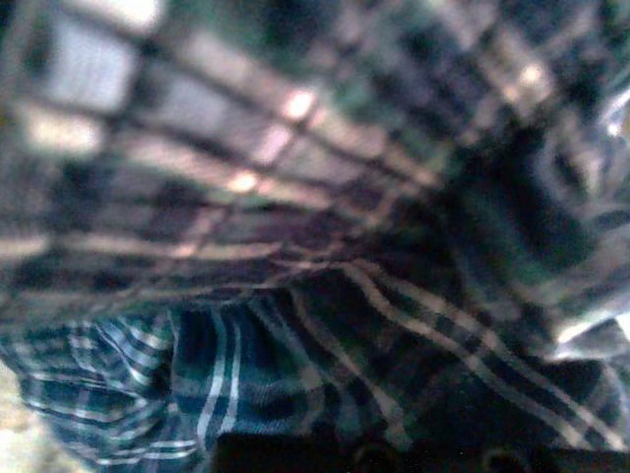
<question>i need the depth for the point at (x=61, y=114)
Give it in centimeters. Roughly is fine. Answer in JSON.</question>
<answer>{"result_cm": 8}</answer>
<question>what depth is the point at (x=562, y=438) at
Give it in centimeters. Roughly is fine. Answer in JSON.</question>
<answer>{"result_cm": 8}</answer>
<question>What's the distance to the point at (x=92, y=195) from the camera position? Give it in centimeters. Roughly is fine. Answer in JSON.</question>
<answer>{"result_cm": 9}</answer>
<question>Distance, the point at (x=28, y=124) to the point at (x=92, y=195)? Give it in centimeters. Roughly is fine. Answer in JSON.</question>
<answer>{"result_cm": 2}</answer>
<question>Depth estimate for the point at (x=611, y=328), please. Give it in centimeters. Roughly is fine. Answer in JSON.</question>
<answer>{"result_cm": 8}</answer>
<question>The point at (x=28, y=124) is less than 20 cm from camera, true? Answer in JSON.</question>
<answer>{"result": true}</answer>
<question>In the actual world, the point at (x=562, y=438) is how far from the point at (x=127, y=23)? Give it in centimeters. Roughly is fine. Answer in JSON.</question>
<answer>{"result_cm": 11}</answer>
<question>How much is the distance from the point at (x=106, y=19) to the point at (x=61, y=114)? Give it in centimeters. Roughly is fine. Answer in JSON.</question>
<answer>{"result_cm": 2}</answer>
